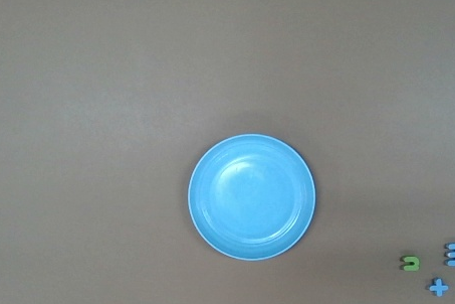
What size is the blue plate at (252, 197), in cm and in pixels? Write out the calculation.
Real size ≈ 20.1 cm
Edge pixels: (188, 197), (315, 197)
Size in pixels = 315 - 188 = 127 px
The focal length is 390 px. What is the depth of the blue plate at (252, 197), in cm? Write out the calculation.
Depth = focal length × real size / size in pixels = 390 × 20.1 / 127 = 61.7 cm
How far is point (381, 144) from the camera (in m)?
0.615
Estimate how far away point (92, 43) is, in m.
0.616
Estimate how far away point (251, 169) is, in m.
0.624
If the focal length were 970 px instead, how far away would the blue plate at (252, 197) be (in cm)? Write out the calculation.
Depth = focal length × real size / size in pixels = 970 × 20.1 / 127 = 153.5 cm
